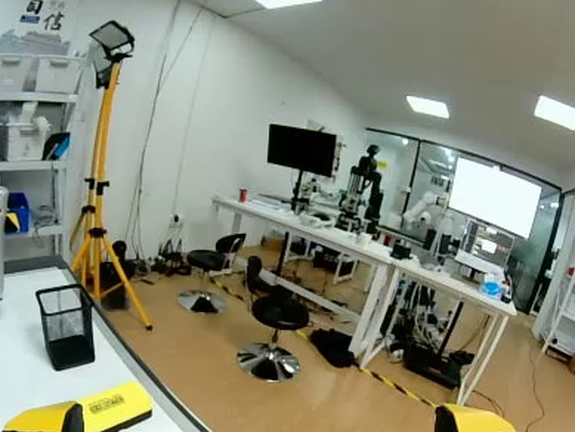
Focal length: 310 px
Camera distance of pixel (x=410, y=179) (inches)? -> 217.4 inches.
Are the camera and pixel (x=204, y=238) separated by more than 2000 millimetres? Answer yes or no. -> Yes.
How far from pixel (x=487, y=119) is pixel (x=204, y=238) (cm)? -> 418.5 centimetres.
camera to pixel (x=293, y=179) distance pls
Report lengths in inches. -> 171.7 inches.
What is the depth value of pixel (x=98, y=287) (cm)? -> 167.8 centimetres.
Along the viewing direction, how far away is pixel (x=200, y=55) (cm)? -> 272.0 centimetres.
